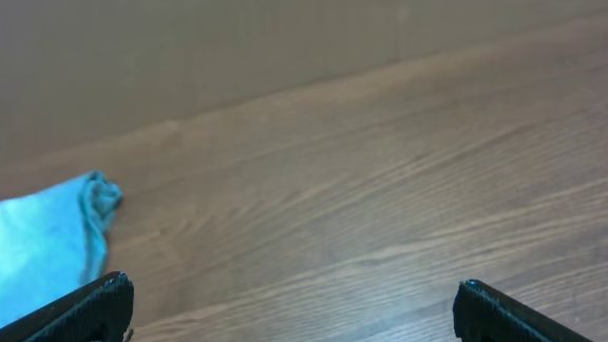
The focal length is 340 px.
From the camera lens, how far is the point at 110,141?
0.585m

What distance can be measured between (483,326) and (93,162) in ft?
2.003

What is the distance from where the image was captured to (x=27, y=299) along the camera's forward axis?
0.348m

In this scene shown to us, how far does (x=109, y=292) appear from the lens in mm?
83

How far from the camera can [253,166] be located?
0.503 m

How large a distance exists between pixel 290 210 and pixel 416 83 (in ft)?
1.146

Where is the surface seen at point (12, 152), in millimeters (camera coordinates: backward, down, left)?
(-570, -32, 499)

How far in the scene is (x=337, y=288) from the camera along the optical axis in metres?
0.355

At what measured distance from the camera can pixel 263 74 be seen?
2.025 feet

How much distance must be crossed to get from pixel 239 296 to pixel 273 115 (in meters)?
0.323

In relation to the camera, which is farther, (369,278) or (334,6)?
(334,6)

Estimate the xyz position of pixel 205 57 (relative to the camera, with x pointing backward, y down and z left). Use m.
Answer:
(-0.568, -0.189, 0.165)

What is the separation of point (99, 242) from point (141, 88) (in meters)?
0.281

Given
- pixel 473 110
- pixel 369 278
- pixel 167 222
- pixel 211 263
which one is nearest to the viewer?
pixel 369 278

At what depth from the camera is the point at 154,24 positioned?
515mm

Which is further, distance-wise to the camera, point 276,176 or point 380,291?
point 276,176

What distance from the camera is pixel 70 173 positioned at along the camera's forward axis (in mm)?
535

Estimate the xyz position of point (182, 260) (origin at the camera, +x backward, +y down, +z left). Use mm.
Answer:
(-398, 105, 143)

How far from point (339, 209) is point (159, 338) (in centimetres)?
24.1

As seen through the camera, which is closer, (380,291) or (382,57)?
(380,291)

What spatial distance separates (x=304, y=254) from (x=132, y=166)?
0.323 meters

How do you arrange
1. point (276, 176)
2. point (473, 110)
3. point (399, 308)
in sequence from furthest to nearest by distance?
point (473, 110) → point (276, 176) → point (399, 308)

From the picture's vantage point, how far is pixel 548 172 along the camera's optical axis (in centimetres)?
43.7
